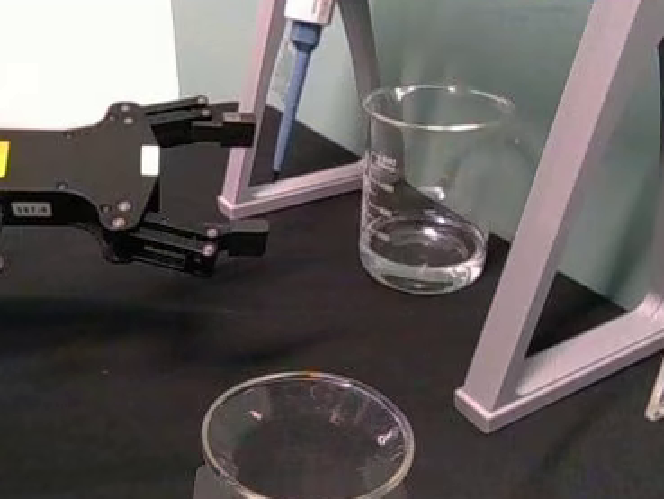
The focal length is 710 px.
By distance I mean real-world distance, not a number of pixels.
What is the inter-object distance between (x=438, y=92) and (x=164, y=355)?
0.844ft

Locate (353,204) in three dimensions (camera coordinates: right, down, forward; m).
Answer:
(0.017, -0.037, 0.601)

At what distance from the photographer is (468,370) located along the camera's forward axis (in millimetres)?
407

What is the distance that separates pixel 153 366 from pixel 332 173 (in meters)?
0.280

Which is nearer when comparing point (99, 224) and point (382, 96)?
point (99, 224)

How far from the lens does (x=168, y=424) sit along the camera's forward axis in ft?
1.170

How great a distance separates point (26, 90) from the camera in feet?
3.179

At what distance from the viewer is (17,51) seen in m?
0.939

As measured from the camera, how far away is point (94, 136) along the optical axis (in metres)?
0.338

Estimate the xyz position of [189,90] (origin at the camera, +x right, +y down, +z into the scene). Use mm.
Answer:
(-211, -234, 1038)

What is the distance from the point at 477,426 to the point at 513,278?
0.263 ft

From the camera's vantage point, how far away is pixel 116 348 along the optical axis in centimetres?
41.1

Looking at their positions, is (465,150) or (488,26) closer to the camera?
(465,150)

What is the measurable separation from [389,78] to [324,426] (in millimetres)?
514

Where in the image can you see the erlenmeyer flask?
(306, 454)

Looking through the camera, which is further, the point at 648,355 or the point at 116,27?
the point at 116,27

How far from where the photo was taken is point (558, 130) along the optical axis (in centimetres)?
32.2

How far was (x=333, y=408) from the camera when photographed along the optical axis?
0.161m
